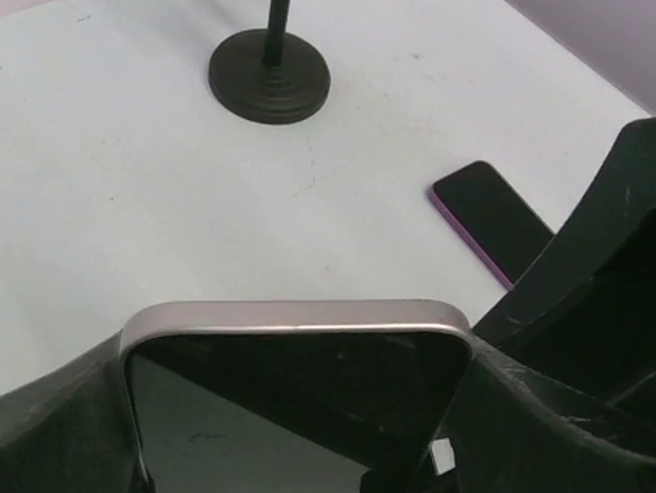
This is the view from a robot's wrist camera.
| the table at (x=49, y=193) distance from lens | 16.5 inches |
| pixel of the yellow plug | Yellow plug not found |
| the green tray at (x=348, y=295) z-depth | Can't see any green tray |
